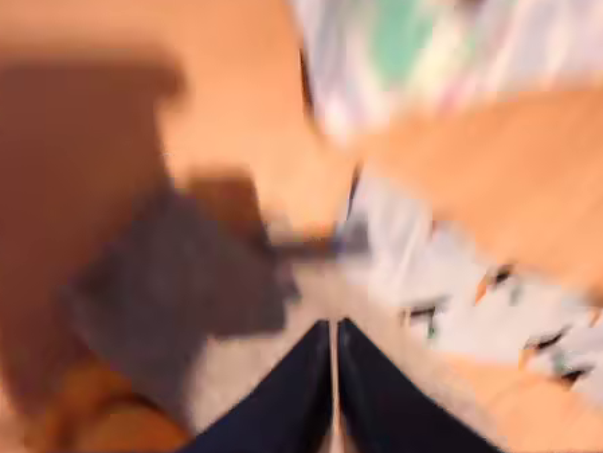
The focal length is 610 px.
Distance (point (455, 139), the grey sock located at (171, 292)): 16.3 centimetres
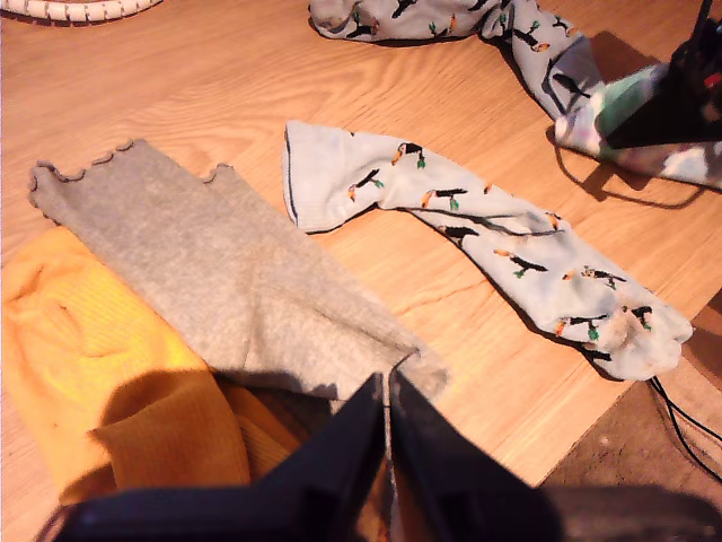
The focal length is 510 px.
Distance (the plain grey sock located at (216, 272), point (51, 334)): 7.8 centimetres
